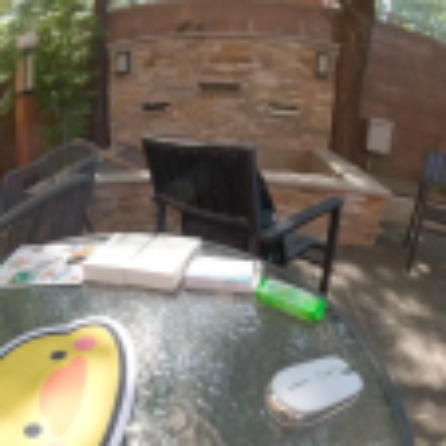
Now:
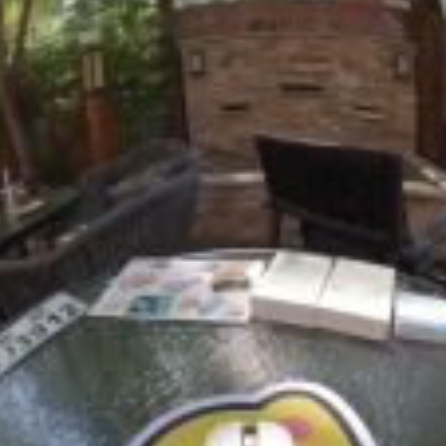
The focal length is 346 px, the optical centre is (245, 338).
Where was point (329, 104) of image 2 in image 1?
[245, 103]
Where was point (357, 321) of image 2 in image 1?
[154, 277]
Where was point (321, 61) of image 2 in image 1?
[242, 61]
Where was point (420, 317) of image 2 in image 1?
[207, 271]
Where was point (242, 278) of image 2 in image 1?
[90, 254]
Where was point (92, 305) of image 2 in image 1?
out of view
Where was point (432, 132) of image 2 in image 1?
[346, 128]
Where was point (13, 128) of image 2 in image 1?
out of view
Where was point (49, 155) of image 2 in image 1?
out of view
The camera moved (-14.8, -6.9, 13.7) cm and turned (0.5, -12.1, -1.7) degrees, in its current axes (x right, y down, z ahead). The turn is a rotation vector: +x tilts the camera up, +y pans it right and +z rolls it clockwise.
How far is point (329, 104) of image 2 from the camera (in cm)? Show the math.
In image 1: (245, 103)
Lens distortion: too large to triangulate
Depth by eye ≈ 302.3 cm
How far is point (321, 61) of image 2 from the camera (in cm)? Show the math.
In image 1: (242, 61)
Lens distortion: too large to triangulate
Depth by eye ≈ 269.5 cm
